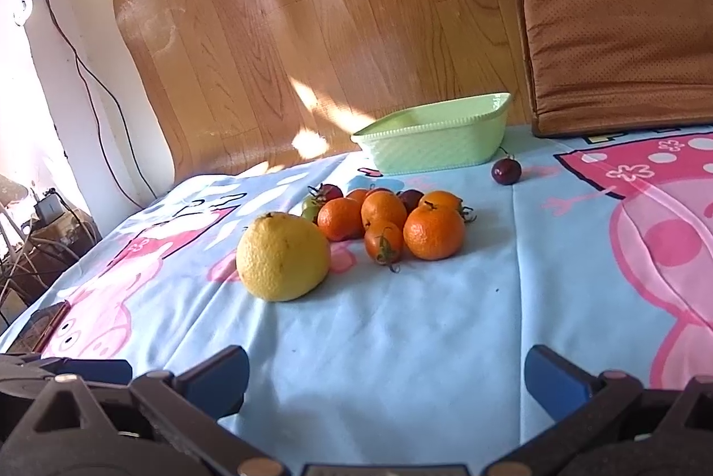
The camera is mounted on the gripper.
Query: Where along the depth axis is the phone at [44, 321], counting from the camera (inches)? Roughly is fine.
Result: ~15 in
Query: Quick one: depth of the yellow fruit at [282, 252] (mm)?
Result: ~265 mm
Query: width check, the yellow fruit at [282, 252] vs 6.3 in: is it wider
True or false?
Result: false
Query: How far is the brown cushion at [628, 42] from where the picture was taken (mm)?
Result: ~463 mm
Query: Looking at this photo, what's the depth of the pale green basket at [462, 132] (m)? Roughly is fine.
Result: ~0.40 m
